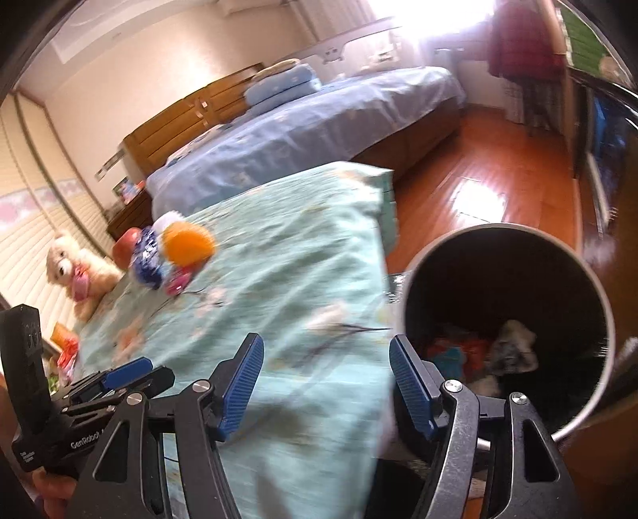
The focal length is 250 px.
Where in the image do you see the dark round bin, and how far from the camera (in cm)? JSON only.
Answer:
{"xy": [499, 260], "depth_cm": 20.9}

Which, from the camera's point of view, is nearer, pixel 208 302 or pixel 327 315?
pixel 327 315

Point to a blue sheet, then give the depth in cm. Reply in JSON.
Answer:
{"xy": [303, 136], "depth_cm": 64.9}

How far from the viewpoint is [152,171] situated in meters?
1.810

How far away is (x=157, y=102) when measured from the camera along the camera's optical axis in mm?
1586

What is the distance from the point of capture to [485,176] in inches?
38.23

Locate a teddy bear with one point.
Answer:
(76, 272)

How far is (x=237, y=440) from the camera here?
4.80 inches

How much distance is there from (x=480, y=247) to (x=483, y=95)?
2.463m

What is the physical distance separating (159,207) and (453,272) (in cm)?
73.8

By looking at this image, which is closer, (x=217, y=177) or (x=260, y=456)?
(x=260, y=456)

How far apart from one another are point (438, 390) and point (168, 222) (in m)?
0.433

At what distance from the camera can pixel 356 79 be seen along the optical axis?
4.384 feet

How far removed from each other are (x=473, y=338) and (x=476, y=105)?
2.557 m

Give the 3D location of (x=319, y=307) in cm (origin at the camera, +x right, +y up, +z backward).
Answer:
(-0.3, -2.4, -17.8)

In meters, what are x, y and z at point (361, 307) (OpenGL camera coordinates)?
(0.027, -0.024, -0.174)

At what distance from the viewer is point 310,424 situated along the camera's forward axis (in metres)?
0.118

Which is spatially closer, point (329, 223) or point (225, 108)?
point (329, 223)

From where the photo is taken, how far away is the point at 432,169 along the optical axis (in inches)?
44.62

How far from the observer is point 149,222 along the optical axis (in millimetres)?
1788
